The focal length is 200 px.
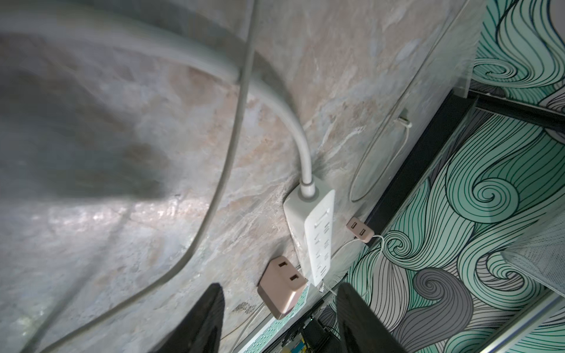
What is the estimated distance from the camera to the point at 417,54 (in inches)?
7.84

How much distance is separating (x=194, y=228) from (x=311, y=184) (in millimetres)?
84

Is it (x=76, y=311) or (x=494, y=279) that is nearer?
(x=76, y=311)

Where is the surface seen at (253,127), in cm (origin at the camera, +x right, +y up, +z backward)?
(-1.4, 2.7, -10.9)

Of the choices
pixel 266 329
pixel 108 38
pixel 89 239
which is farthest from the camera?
pixel 266 329

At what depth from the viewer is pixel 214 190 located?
0.113 metres

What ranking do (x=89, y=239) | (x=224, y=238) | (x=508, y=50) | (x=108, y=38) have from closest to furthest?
(x=108, y=38) → (x=89, y=239) → (x=224, y=238) → (x=508, y=50)

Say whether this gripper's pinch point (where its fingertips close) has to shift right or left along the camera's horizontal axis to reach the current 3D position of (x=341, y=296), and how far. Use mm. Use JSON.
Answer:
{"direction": "right", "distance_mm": 28}

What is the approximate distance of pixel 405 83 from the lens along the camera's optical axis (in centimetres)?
21.6

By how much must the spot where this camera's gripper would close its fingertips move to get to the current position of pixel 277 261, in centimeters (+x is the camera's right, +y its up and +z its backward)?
(-0.2, -3.5, -12.4)

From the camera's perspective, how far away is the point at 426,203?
2.234ft

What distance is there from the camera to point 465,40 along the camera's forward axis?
27.8 centimetres

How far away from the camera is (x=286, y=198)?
0.550 ft

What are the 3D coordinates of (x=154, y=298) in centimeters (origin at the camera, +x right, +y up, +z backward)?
(-7.9, -7.1, -12.6)

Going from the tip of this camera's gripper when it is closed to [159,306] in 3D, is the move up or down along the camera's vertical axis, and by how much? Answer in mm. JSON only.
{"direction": "down", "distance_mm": 29}

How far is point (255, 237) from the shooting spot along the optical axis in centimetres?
17.1

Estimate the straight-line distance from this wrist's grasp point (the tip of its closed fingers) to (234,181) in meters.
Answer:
0.061

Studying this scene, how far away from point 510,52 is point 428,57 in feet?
1.114

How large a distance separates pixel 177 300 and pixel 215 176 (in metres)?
0.099

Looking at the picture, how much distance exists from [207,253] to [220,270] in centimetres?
3.1

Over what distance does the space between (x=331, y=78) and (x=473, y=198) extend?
2.444ft

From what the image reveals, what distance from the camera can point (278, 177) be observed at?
0.485ft

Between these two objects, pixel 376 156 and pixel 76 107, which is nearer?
pixel 76 107

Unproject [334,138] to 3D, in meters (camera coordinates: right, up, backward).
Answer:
(0.049, 0.034, -0.174)

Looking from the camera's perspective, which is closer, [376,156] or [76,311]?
[76,311]

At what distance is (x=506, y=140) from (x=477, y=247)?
0.303 metres

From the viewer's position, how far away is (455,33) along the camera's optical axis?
23.9 centimetres
